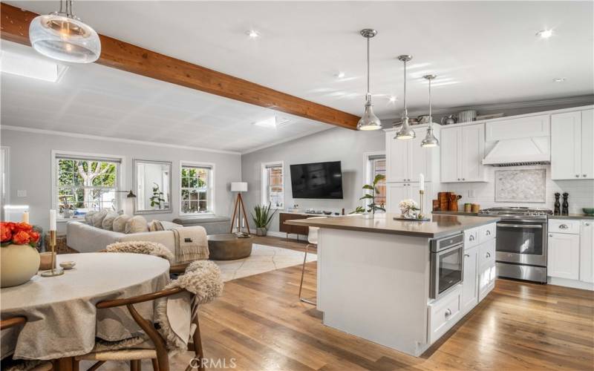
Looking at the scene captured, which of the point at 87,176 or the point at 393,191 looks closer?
the point at 393,191

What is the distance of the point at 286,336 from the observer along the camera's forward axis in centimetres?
271

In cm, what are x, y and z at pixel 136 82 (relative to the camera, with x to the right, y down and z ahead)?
(-222, -142, 454)

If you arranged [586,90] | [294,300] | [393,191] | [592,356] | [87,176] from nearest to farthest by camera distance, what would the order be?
[592,356], [294,300], [586,90], [393,191], [87,176]

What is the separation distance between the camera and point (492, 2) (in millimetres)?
2451

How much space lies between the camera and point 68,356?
53.3 inches

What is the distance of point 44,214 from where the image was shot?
627 centimetres

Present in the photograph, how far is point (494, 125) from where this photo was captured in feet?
16.2

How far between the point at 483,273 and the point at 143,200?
7091mm

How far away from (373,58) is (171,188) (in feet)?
20.7

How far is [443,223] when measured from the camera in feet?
9.54

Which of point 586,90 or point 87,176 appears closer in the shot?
point 586,90

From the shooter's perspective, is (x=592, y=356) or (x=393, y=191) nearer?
(x=592, y=356)

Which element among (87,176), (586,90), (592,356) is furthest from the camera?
(87,176)

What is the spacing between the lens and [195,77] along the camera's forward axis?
380cm

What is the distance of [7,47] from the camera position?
3449 mm

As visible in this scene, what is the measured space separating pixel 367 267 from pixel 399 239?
0.36 m

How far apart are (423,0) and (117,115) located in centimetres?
547

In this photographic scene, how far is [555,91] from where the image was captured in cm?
447

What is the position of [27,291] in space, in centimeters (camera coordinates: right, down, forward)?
(-115, 45, 140)

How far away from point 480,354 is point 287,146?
6727mm

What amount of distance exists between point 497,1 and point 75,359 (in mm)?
3410

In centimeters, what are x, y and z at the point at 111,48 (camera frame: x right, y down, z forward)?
(-178, -132, 315)
